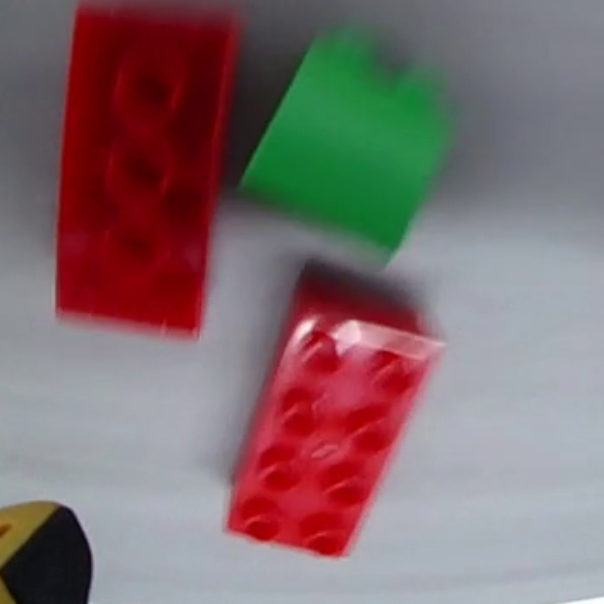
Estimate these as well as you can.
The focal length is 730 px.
**Question:** To slide the green brick at (355, 141) away from the red lego at (150, 80), which way should I push it, right or left, from the camera's view?
**Answer:** right

**Question:** After a horizontal flip of the picture, would the red lego at (150, 80) sit further to the right or left than the green brick at (355, 141)?
**Answer:** right

